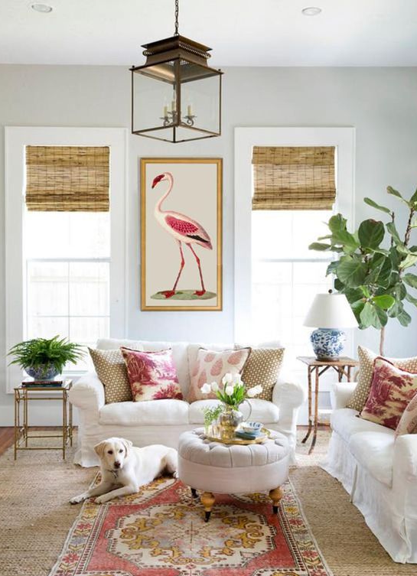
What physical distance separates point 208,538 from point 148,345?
208 centimetres

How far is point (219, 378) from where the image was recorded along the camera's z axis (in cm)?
465

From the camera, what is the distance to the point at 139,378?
4.61 meters

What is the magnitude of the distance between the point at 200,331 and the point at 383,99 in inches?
107

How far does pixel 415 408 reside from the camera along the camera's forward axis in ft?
11.0

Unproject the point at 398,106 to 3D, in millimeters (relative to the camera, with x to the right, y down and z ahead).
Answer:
(1745, -1667, 5612)

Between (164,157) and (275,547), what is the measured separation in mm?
3612

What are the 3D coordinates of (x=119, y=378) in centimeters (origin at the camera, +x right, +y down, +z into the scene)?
(-67, 69, 466)

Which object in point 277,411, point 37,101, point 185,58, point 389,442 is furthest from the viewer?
point 37,101

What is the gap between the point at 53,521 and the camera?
3430 mm

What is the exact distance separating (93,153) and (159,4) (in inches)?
65.5

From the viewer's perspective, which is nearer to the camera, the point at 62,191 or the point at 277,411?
the point at 277,411

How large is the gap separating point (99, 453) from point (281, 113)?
350 centimetres

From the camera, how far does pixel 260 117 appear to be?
559cm

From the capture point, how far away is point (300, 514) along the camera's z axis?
3.52 meters

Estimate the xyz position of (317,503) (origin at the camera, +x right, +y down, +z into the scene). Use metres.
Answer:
(0.65, 1.30, 3.69)

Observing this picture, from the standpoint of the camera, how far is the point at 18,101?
18.2ft

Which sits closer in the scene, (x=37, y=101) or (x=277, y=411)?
(x=277, y=411)

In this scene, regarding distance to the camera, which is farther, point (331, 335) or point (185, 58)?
point (331, 335)

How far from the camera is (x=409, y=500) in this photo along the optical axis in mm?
2940

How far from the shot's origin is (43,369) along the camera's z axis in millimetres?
4715

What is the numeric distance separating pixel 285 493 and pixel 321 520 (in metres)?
0.45

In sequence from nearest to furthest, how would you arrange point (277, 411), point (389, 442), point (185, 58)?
point (185, 58), point (389, 442), point (277, 411)
